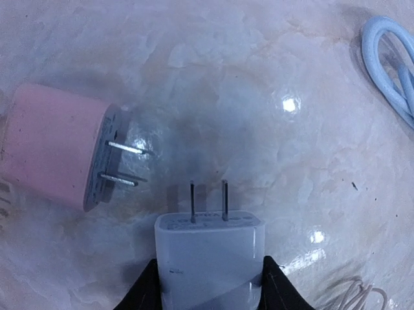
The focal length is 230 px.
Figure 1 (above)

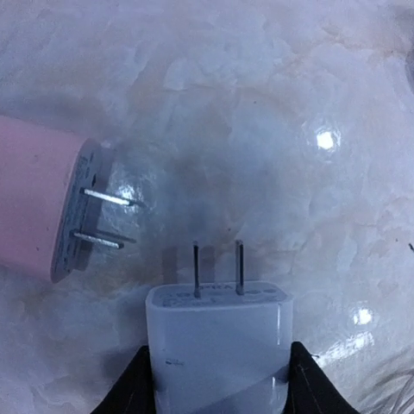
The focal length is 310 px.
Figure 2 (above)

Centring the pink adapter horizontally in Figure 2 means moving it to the right.
